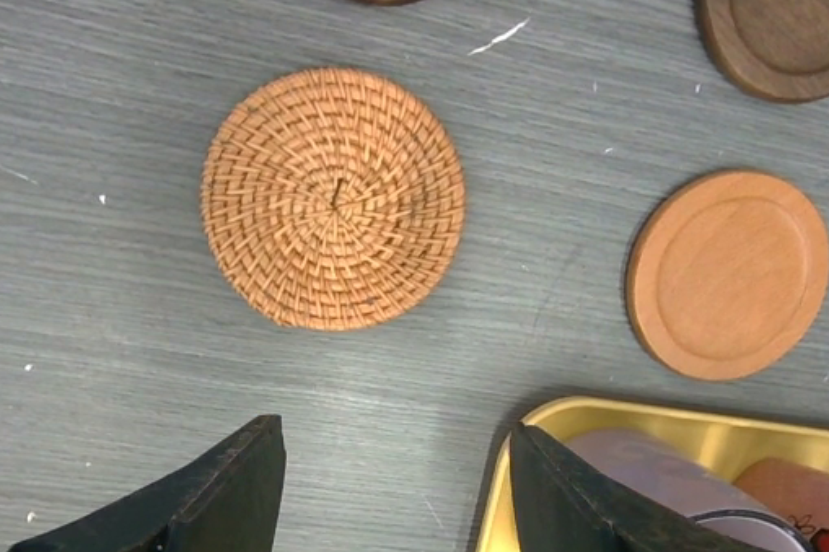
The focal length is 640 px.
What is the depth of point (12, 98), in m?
0.22
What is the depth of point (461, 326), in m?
0.27
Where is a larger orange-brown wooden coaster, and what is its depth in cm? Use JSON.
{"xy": [732, 259], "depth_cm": 26.6}
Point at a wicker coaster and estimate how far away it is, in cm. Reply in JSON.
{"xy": [333, 188], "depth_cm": 23.9}
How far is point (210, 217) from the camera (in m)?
0.24
